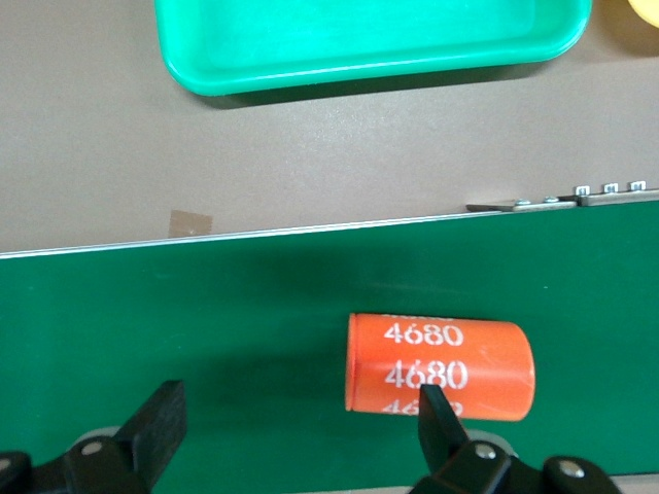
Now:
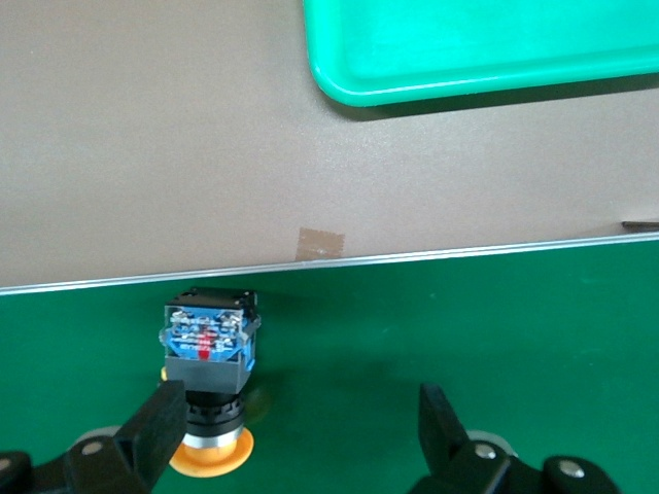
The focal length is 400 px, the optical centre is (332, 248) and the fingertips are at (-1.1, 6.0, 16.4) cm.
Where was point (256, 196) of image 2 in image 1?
[128, 180]
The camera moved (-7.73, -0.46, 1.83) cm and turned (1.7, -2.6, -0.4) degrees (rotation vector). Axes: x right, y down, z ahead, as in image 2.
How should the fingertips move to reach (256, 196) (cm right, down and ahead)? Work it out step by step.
Match in image 1: (128, 180)
Lens distortion: small
Without the rotation = (128, 180) rotated by (-1.7, 2.6, 0.4) degrees = (152, 192)
Parallax in x = 152 − 256 = -104 px
Pixels from centre = 152 − 332 = -180 px
Depth = (focal length × move right − pixels from centre × move ahead) / parallax = (400 × (-7.73) − (-180) × 1.83) / (-104) = (-3092 − (-329.4)) / (-104) = -2762.6 / (-104) = 26.6 cm
Right of the camera = (x − centre x) × depth / focal length = (256 − 332) × 26.6 / 400 = -5.1 cm
Down from the camera = (y − centre y) × depth / focal length = (196 − 248) × 26.6 / 400 = -3.5 cm
From the fingertips = (right, down, depth) − fingertips = (-5.1, -3.5, 26.6) − (-1.1, 6.0, 16.4) = (-4.0, -9.5, 10.2) cm
Would closing now pinch that exact spot? no
